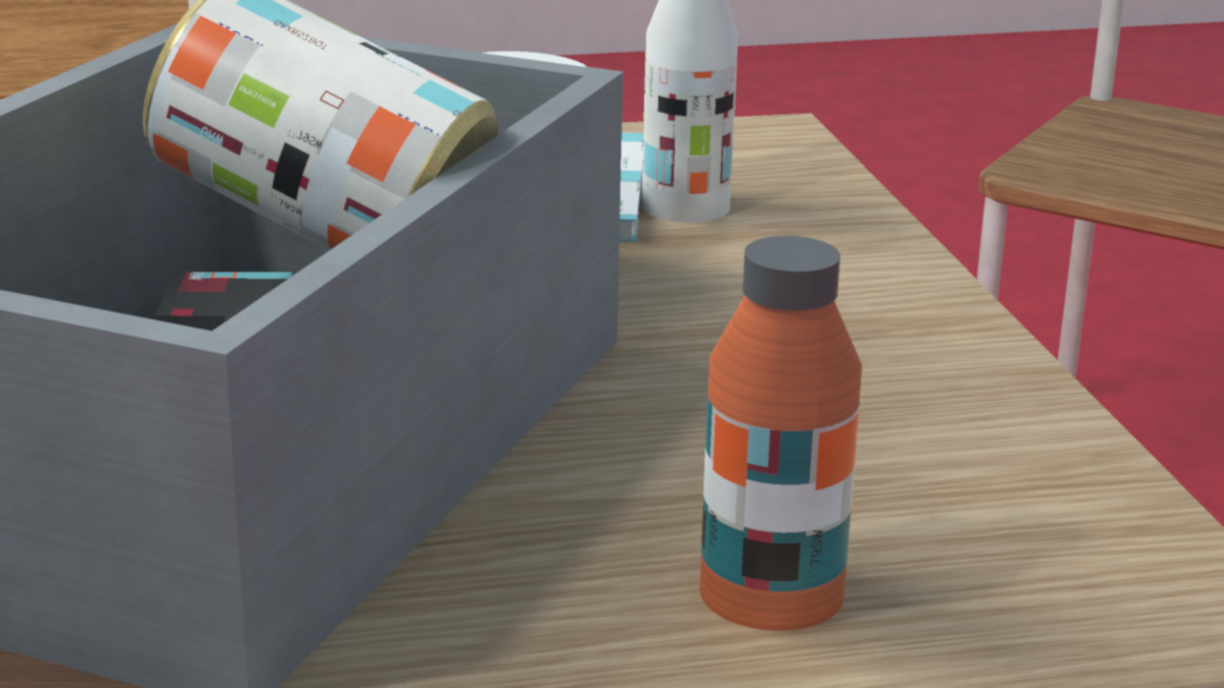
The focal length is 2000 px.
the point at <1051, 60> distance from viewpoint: 4.53 m.
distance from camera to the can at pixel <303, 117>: 0.69 m.
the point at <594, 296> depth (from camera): 0.82 m.
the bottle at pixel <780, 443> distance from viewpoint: 0.63 m.
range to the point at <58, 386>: 0.58 m.
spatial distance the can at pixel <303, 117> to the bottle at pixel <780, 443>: 0.21 m.
